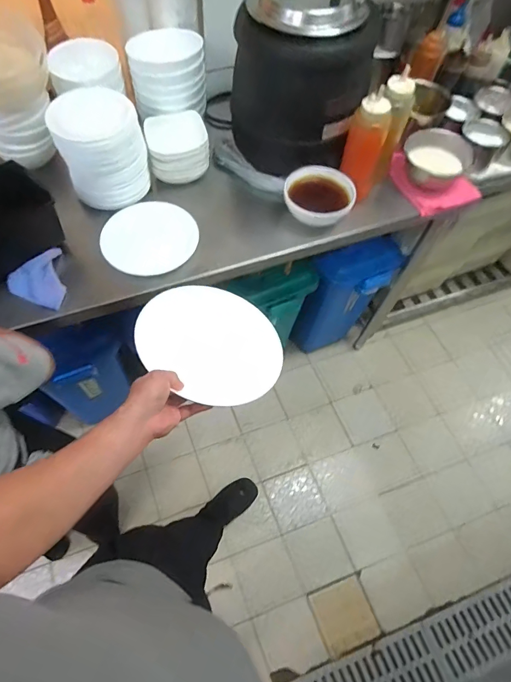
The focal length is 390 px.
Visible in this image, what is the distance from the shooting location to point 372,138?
0.973m

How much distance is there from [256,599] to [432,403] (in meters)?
1.121

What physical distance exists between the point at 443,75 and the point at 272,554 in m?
1.701

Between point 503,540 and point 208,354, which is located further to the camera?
point 503,540

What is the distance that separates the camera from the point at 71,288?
0.970 meters

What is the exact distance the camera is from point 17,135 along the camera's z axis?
976 millimetres

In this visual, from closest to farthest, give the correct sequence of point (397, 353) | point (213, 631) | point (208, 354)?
1. point (213, 631)
2. point (208, 354)
3. point (397, 353)

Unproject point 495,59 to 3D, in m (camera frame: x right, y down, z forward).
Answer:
(0.684, -0.800, 1.260)

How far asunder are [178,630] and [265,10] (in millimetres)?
1148

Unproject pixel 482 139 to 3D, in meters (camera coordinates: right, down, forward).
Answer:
(0.640, -0.564, 1.220)

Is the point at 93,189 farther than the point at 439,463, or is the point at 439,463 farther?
the point at 439,463

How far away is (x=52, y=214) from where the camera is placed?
884 millimetres

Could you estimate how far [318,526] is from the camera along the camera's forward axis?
1565 millimetres

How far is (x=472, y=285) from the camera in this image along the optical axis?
2168 mm

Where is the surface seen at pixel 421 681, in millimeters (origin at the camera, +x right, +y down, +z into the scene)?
(582, 1199, 1327)

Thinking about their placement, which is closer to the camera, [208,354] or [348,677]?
[208,354]

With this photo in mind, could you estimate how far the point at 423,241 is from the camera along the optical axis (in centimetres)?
135.3

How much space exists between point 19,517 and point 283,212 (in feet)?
3.398

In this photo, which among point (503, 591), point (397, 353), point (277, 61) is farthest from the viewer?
point (397, 353)

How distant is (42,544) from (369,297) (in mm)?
1538

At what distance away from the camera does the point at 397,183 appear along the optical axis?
1154 mm

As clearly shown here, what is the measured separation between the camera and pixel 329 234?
108.8 centimetres

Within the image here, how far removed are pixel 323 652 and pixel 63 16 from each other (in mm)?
2134
